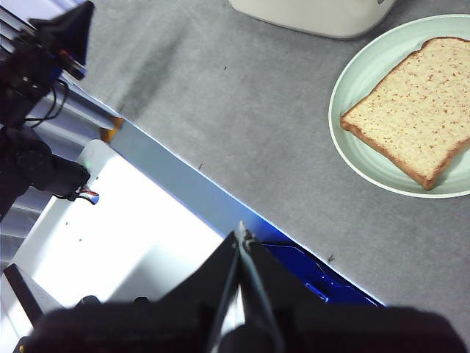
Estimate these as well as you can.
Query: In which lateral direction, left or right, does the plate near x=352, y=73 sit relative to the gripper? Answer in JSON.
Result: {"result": "right"}
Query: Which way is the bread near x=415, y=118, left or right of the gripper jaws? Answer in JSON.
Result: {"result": "right"}
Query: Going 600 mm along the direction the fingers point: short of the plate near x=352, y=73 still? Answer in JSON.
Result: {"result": false}
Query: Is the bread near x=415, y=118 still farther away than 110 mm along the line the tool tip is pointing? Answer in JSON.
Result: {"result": true}
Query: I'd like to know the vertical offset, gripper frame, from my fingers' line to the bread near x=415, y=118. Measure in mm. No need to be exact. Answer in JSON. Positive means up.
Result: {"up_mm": 5}
